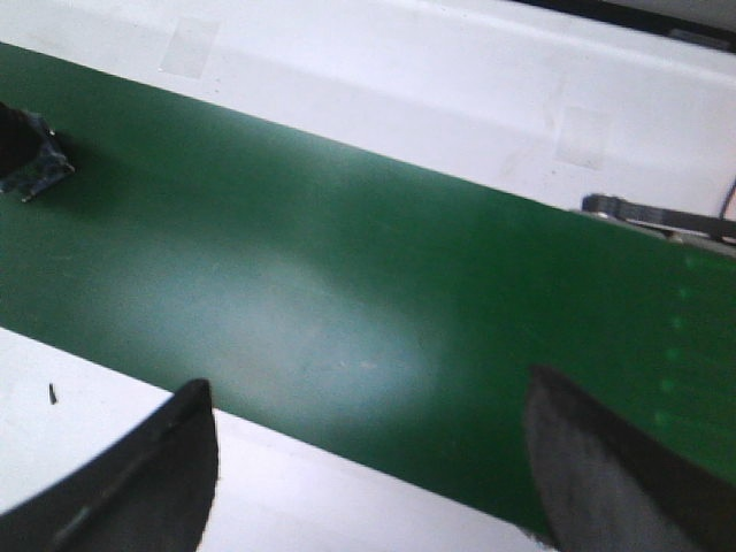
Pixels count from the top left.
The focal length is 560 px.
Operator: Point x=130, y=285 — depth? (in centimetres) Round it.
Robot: 29 cm
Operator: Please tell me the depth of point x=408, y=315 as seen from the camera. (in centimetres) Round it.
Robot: 27 cm
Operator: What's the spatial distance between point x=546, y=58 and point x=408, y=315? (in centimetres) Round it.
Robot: 22 cm
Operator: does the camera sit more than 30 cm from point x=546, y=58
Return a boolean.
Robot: true
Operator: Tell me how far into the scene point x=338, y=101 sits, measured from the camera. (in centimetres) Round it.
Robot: 38 cm
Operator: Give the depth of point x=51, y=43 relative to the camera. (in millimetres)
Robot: 412 mm
